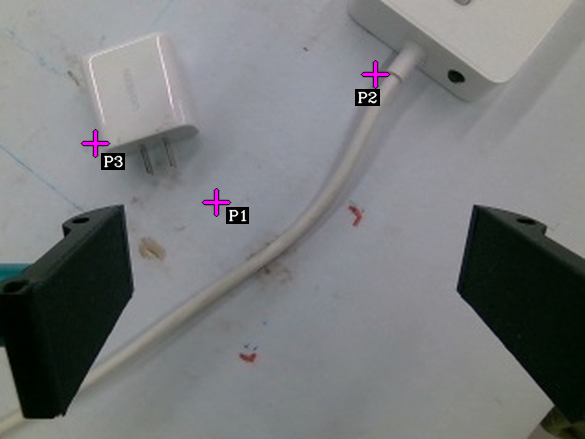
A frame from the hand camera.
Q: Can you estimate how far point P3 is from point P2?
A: 6.2 in.
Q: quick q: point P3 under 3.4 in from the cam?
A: No.
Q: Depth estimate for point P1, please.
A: 8.5 in.
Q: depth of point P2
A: 8.6 in.
